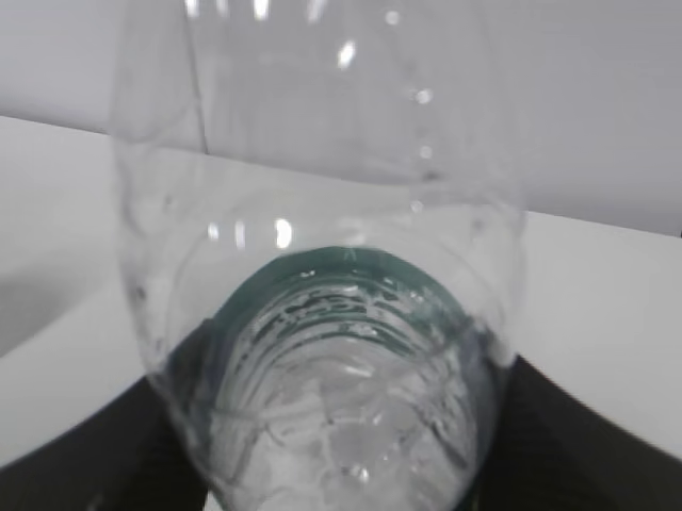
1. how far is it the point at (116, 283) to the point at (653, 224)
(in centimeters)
37.5
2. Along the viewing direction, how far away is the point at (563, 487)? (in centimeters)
6.3
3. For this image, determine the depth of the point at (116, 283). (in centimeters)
34.1
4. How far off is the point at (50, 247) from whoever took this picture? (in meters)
0.383
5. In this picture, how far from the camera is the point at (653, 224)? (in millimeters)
381
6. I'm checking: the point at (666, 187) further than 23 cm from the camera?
Yep.
